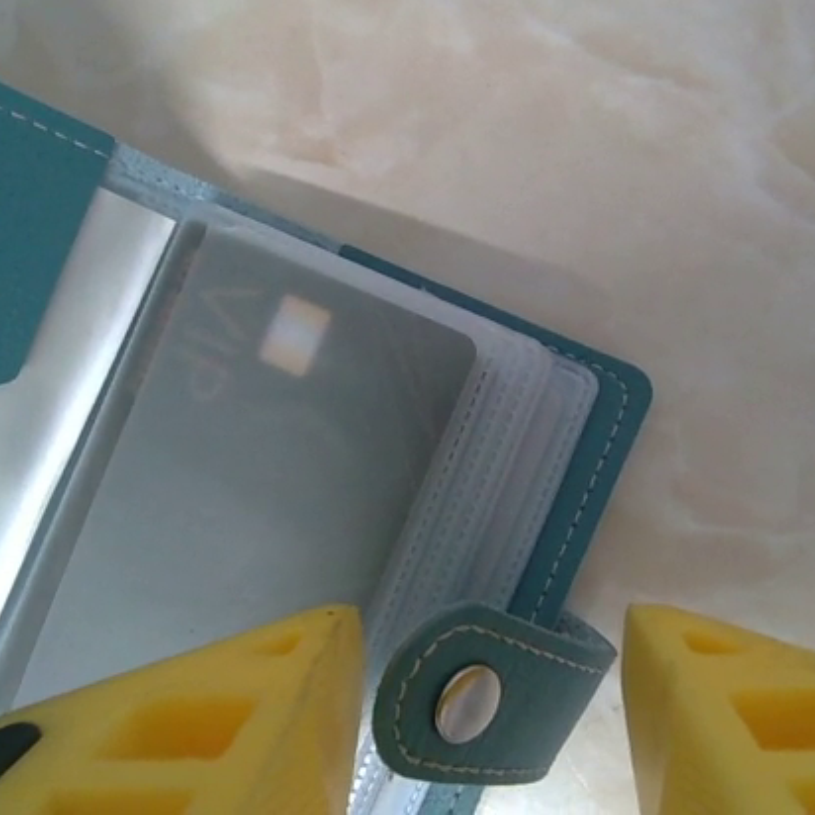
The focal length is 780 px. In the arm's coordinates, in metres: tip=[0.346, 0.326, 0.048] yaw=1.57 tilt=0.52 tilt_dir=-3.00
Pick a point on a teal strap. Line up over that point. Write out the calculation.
Teal strap: pixel (552, 671)
Going straight down, the gripper lands at: (494, 642)
Gap right in the image ≈ 0.007 m
Gap up in the image ≈ -0.005 m
Image right, in the arm's axes = (cos(yaw), sin(yaw)) = (cos(1.57), sin(1.57)) = (0.001, 1.000)
Image up, in the arm's axes = (-sin(yaw), cos(yaw)) = (-1.000, 0.001)
Move = gap right × image right + gap up × image up = 0.007 × (0.001, 1.000) + (-0.005) × (-1.000, 0.001) = (0.005, 0.007) m
Target = tip + move = (0.346, 0.326) + (0.005, 0.007) = (0.351, 0.333) m
Length of the move = √(0.005² + 0.007²) = 0.009 m
Lined up before the move (within 0.02 m)? 0.009 < 0.02, so yes
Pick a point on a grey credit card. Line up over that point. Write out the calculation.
Grey credit card: pixel (279, 408)
Going straight down, the gripper lands at: (494, 642)
Gap right in the image ≈ -0.033 m
Gap up in the image ≈ 0.029 m
Image right, in the arm's axes = (cos(yaw), sin(yaw)) = (cos(1.57), sin(1.57)) = (0.001, 1.000)
Image up, in the arm's axes = (-sin(yaw), cos(yaw)) = (-1.000, 0.001)
Move = gap right × image right + gap up × image up = -0.033 × (0.001, 1.000) + 0.029 × (-1.000, 0.001) = (-0.029, -0.033) m
Target = tip + move = (0.346, 0.326) + (-0.029, -0.033) = (0.317, 0.293) m
Length of the move = √((-0.029)² + (-0.033)²) = 0.044 m
Lined up before the move (within 0.02 m)? 0.044 ≥ 0.02, so no
